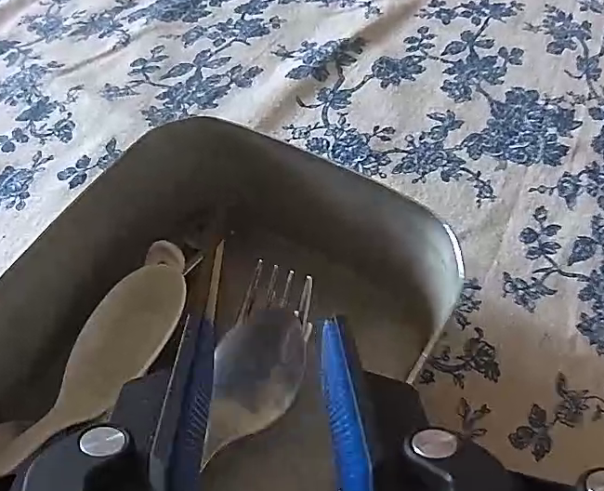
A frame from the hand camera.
Input: which of the surface at (448, 72) and the surface at (441, 189) does the camera see from farther away
Output: The surface at (448, 72).
Input: which of the surface at (442, 214) and the surface at (93, 80) does the camera see from farther away
Output: The surface at (93, 80).
Input: which of the surface at (39, 179) and the surface at (489, 417) does the camera see from farther away
Output: The surface at (39, 179).
Input: The surface at (321, 57) — depth?
Output: 11.9 inches.
Input: Measure how far the surface at (93, 80) and the surface at (441, 189) are from each other.
Output: 7.9 inches.
